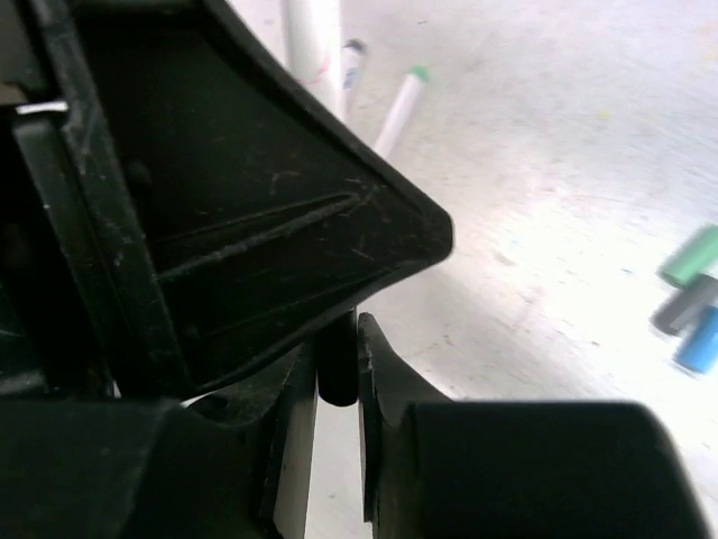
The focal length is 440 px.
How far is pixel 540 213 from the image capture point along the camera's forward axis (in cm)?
23.3

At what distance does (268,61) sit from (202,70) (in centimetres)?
1.1

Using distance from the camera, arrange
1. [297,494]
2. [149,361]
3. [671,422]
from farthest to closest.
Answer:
[671,422] > [297,494] > [149,361]

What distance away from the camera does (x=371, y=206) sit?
10.3 centimetres

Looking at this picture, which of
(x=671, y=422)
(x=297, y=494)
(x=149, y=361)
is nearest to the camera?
(x=149, y=361)

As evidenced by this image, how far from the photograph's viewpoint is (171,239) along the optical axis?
0.08 metres

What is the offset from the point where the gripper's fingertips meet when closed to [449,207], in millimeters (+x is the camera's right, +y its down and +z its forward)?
(57, -55, 99)

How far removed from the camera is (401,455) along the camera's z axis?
0.04 metres

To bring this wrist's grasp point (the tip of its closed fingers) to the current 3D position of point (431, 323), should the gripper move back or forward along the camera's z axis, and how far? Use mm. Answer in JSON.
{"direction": "forward", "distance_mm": 100}

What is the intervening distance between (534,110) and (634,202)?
0.231ft

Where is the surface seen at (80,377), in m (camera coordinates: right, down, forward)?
(-0.042, 0.015, 0.065)

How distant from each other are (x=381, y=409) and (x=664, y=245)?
8.10 inches

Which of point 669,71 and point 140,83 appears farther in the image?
point 669,71

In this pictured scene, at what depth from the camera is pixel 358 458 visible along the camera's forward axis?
26.0cm

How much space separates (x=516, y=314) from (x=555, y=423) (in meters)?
0.21

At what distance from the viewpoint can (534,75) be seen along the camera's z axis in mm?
237

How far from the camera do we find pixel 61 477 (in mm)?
31

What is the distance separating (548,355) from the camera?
0.750 ft

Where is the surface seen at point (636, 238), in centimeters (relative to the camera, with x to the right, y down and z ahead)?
(13.9, -1.9, 21.8)

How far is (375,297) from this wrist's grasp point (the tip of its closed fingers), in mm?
112

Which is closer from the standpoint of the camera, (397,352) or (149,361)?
(149,361)

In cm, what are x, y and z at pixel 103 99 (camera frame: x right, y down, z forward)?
(-4.0, -2.8, 6.8)

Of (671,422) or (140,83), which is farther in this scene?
(671,422)

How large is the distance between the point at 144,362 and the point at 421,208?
0.07 metres

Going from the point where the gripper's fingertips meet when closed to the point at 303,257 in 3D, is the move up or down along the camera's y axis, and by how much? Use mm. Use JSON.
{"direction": "up", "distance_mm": 21}

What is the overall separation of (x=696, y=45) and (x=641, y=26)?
0.088 feet

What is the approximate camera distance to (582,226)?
8.89 inches
